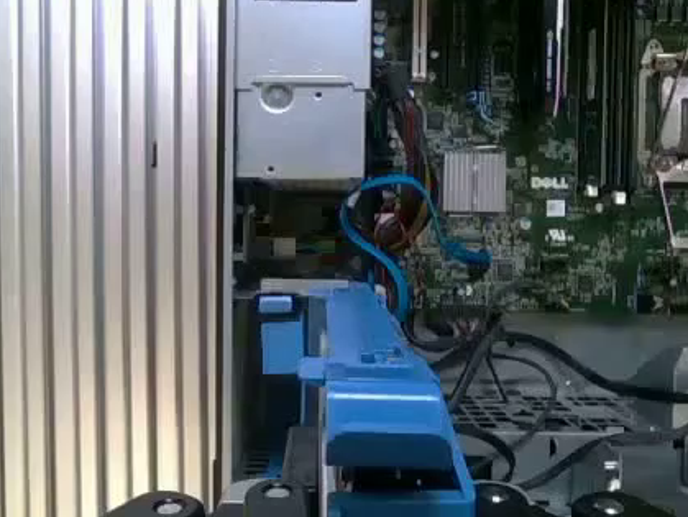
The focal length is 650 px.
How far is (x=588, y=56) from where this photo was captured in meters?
0.453

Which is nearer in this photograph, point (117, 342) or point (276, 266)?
point (276, 266)

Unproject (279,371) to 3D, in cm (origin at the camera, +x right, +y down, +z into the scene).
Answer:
(-3.3, 5.7, 32.9)

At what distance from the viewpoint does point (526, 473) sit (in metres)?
0.396

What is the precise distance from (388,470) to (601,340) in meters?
0.430

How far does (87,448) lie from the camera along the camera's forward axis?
475mm

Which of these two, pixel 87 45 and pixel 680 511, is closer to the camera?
pixel 680 511

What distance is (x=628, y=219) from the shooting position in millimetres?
475

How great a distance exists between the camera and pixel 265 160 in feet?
1.031

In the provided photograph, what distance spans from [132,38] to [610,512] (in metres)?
0.459

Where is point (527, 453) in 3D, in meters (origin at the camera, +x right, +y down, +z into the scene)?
(0.110, 0.117, 0.397)

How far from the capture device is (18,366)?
46.9 centimetres

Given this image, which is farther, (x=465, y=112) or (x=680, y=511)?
(x=465, y=112)

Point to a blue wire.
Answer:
(353, 230)

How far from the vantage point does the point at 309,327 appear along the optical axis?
1.098 feet

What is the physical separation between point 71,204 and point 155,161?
6.9cm

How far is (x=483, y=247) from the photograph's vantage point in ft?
1.537

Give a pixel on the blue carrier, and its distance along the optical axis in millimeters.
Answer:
(381, 440), 100 millimeters

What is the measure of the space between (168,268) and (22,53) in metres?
0.191
